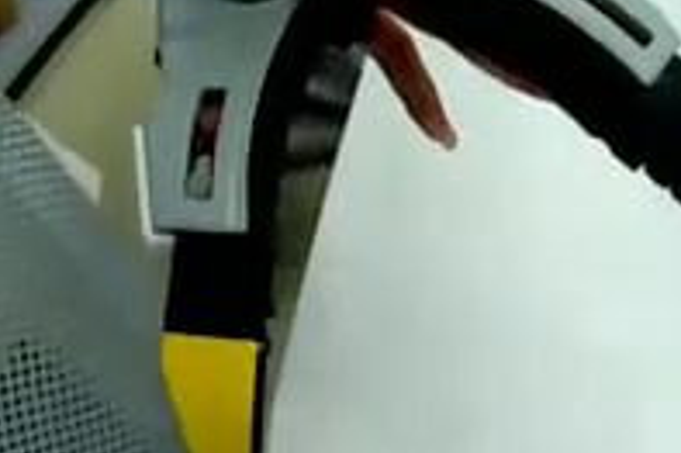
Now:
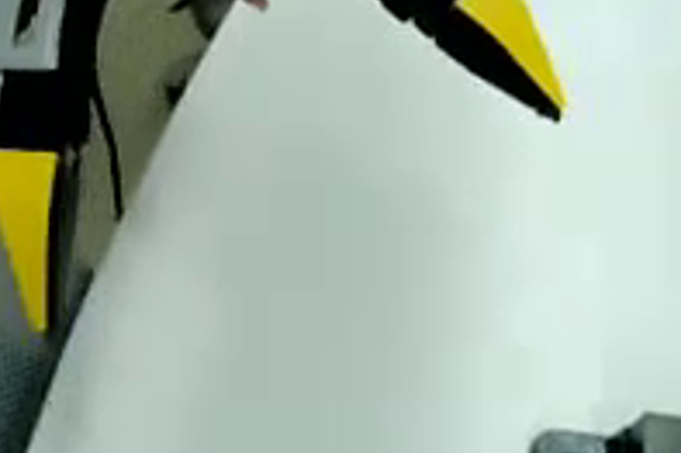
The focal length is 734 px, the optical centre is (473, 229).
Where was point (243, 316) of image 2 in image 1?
[457, 418]
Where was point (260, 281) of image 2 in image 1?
[466, 381]
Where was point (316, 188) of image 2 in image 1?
[497, 283]
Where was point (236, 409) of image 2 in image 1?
out of view
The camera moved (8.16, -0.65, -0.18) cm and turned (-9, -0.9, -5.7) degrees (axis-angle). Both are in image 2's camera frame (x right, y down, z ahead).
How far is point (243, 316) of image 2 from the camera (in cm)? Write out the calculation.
Match in image 1: (457, 418)
Lens distortion: too large to triangulate
Depth ≈ 27.1 cm
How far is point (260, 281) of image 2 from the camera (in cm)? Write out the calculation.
Match in image 1: (466, 381)
Lens distortion: too large to triangulate
Depth ≈ 28.0 cm
